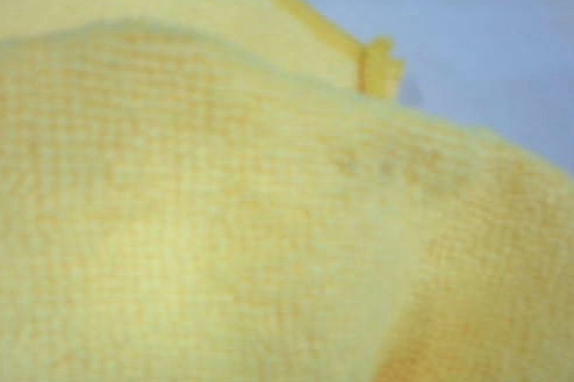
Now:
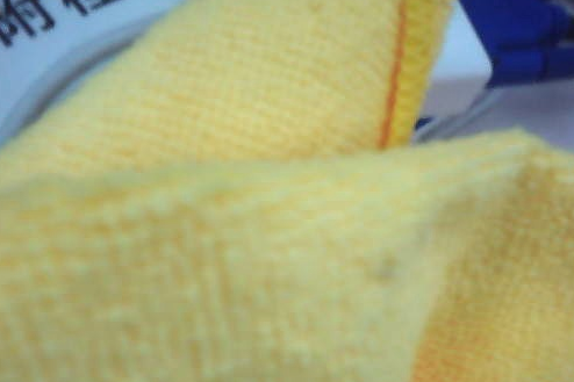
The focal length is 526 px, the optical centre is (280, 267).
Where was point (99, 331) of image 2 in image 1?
moved
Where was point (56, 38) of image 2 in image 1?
out of view
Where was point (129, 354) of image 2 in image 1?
moved
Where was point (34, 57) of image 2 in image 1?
out of view
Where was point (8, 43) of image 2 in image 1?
out of view
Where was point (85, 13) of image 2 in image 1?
out of view
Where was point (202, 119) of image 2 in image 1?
out of view
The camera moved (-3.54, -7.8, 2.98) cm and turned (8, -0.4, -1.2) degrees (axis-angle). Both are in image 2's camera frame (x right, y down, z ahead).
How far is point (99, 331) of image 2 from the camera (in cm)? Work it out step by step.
In image 1: it moved, so can't triangulate
Depth ≈ 7.0 cm
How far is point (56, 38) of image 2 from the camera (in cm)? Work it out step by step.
In image 1: out of view, so can't triangulate
Depth ≈ 10.7 cm
